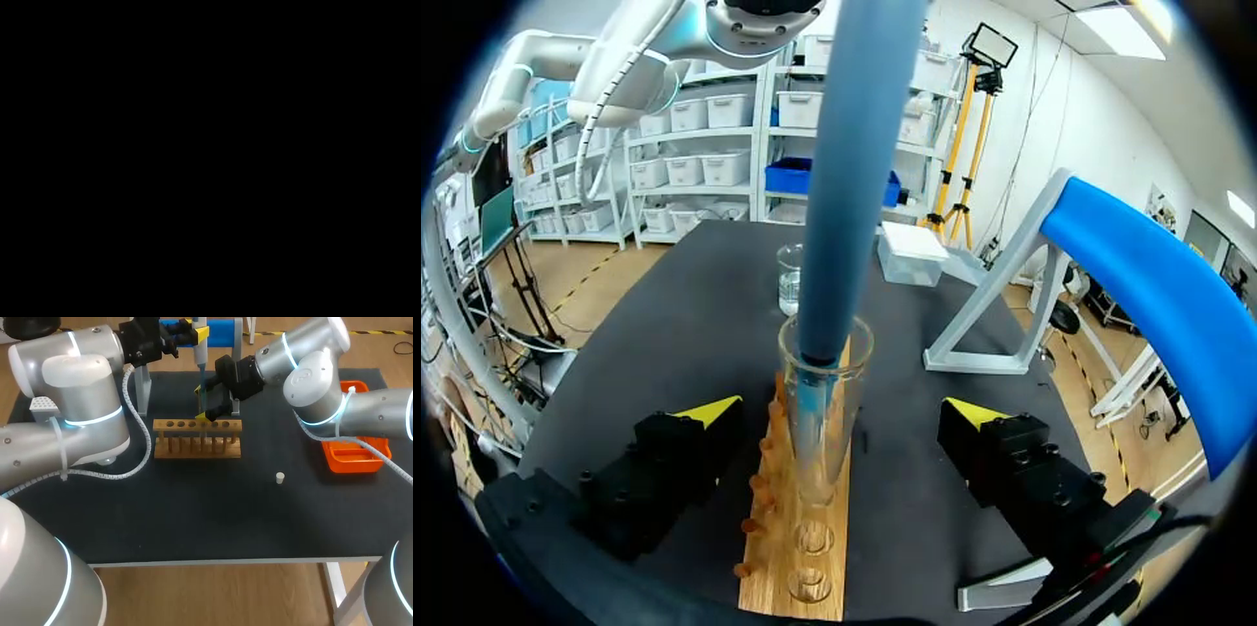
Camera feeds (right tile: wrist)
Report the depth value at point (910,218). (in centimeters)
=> around 211.6cm
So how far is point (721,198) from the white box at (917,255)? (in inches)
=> around 79.1in
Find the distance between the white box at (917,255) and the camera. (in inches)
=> around 17.5in
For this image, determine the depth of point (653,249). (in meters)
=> around 1.910m
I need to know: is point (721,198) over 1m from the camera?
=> yep
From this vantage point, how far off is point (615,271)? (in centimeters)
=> around 161.5cm
